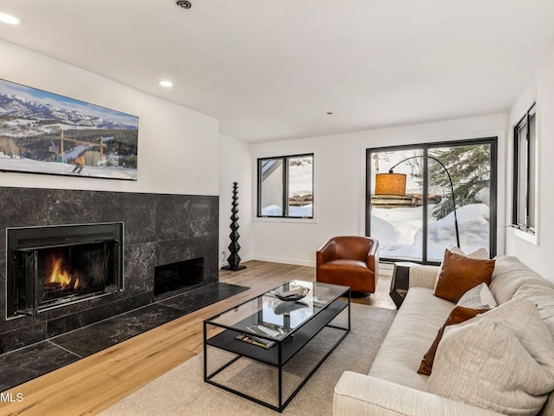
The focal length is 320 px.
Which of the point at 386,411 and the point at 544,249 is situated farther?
the point at 544,249

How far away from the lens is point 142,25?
2.32 m

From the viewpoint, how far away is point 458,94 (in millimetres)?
3841

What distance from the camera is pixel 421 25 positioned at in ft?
7.77

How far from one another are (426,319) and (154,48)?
9.86 ft

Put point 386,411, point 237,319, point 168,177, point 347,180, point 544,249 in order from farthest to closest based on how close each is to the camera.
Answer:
point 347,180 > point 168,177 > point 544,249 > point 237,319 > point 386,411

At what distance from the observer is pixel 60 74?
287 centimetres

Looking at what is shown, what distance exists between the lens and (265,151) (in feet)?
21.8

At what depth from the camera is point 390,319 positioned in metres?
3.38

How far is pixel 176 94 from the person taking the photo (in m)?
3.76

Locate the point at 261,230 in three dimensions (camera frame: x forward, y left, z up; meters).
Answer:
(6.73, 0.34, -0.48)

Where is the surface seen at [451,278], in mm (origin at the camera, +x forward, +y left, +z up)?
(2744, -1469, -593)

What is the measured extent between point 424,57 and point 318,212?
3554 mm

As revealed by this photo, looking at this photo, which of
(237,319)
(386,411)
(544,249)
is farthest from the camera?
(544,249)

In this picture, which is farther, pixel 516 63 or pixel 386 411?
pixel 516 63

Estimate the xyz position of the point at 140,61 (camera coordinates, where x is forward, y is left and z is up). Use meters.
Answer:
(2.91, 1.27, 1.36)

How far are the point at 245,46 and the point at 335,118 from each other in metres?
2.48

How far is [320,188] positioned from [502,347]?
201 inches

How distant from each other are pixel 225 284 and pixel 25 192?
2.78 m

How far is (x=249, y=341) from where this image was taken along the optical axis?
7.04 ft

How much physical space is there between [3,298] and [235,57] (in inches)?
110

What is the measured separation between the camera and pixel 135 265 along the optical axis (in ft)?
11.7

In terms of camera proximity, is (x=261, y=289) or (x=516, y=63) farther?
(x=261, y=289)
